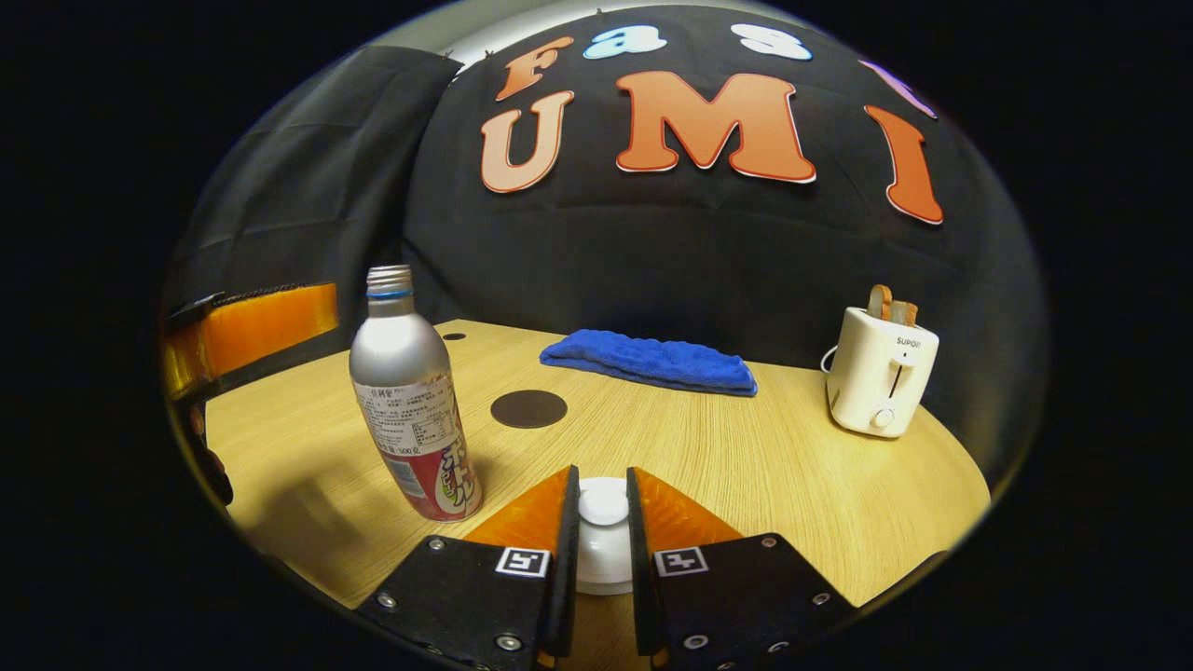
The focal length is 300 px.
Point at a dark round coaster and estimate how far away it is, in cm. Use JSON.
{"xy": [528, 408], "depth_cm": 37.1}
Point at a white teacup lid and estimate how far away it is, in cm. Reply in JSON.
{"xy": [603, 564], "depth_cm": 8.5}
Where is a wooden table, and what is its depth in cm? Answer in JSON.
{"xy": [764, 466], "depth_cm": 25.3}
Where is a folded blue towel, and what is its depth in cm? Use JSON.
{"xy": [652, 362], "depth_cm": 48.9}
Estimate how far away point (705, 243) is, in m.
0.50
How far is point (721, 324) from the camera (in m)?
0.55
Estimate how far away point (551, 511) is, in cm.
10.6
